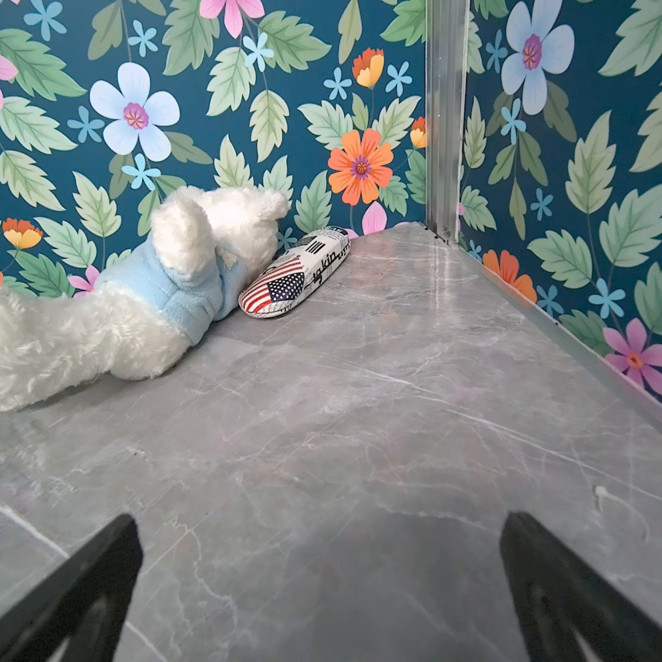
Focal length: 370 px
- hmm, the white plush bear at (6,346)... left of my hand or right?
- left
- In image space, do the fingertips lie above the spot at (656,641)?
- yes
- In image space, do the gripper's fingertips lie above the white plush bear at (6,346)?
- no
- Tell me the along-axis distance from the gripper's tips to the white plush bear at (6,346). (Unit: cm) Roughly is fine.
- 12 cm
